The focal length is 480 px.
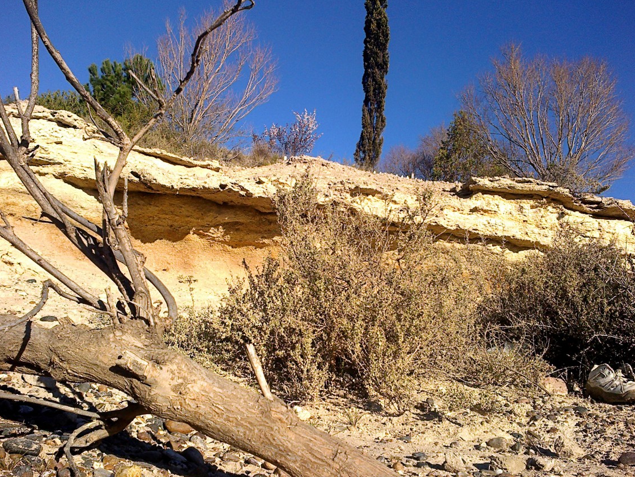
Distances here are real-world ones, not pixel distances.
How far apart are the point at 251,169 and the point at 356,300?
4156mm

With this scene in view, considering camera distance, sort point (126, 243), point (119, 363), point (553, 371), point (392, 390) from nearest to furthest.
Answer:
point (119, 363)
point (126, 243)
point (392, 390)
point (553, 371)

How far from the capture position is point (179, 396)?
2.23 metres

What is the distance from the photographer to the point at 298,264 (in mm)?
4619

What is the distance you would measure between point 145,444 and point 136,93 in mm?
13751

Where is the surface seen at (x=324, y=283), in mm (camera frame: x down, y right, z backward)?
(407, 66, -4340)

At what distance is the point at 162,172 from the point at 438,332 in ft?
14.0

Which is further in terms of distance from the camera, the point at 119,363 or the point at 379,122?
the point at 379,122

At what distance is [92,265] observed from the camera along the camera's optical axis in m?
6.76

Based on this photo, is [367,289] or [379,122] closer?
[367,289]

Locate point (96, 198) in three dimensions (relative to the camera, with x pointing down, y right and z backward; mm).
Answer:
(-556, -3059, -6573)

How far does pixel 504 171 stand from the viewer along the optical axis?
14543 mm

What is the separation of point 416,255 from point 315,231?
1073 millimetres

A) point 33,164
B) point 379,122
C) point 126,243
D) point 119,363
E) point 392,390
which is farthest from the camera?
point 379,122

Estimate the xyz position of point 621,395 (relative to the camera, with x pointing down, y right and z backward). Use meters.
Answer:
(1.41, 2.72, -4.34)

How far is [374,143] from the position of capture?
18.0 metres

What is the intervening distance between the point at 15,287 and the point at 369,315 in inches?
169

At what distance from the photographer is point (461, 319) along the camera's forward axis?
4.85m

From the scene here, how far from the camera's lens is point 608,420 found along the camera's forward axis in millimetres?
4061

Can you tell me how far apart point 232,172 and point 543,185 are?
535cm

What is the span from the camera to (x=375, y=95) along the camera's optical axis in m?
18.6

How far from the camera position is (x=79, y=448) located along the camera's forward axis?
2545 mm
